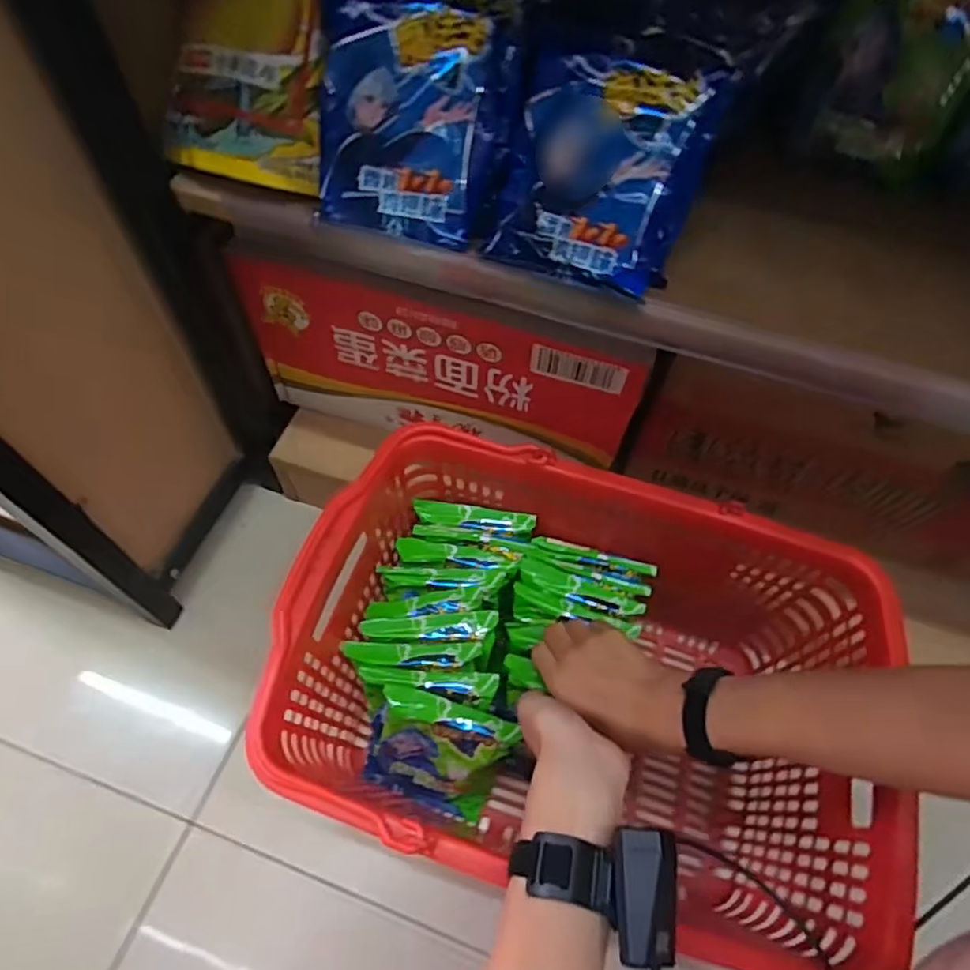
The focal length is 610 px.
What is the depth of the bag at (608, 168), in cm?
42.9
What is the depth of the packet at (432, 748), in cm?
59.3
